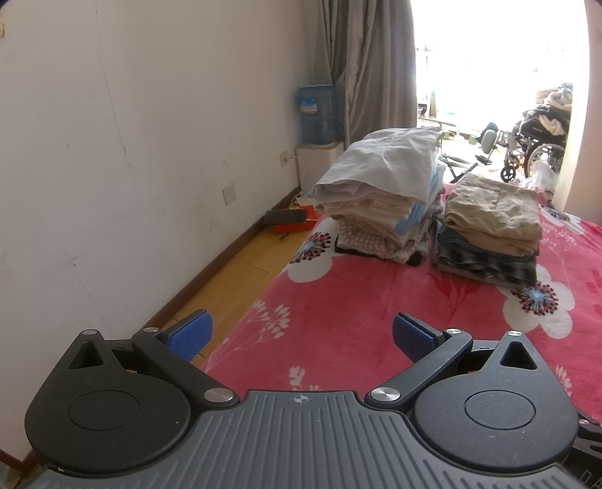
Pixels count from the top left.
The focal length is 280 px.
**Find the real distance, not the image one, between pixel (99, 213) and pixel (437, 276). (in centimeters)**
Roughly 100.4 cm.

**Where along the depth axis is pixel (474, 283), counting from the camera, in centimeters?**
Roughly 53.1 cm.

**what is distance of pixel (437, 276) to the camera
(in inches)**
Roughly 22.2 in.

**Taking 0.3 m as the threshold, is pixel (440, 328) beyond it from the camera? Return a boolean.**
True

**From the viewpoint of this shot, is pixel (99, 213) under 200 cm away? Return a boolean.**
True

